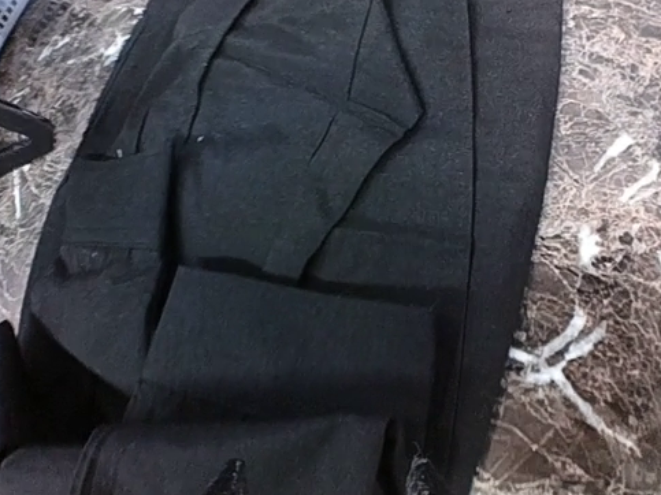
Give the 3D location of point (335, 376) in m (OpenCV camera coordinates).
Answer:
(0.002, 0.045, 0.161)

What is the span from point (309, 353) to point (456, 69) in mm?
131

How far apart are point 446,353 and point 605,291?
0.207 feet

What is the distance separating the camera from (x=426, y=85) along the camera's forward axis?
18.7cm

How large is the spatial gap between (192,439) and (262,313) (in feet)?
0.188

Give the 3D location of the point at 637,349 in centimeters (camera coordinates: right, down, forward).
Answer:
(10.9, 3.7, 14.0)

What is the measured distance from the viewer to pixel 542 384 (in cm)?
14.9

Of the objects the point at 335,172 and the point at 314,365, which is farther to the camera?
the point at 335,172

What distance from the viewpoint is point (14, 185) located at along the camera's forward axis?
0.987ft

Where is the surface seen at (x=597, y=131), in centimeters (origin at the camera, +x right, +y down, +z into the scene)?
(10.8, -4.6, 16.5)

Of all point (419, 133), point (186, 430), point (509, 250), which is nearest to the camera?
point (186, 430)

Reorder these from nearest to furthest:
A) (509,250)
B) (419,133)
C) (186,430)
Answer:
(186,430)
(509,250)
(419,133)

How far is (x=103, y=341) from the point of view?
7.78 inches

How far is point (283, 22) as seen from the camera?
214 millimetres

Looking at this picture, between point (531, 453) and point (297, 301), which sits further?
point (297, 301)

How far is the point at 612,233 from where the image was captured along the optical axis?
15.3 centimetres

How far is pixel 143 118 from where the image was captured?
9.51 inches

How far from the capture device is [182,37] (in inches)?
9.28

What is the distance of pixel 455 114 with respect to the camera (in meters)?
0.181

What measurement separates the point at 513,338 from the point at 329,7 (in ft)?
0.558

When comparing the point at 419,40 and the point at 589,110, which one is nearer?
the point at 589,110

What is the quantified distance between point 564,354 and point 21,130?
26.7 cm

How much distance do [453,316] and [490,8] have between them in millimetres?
141
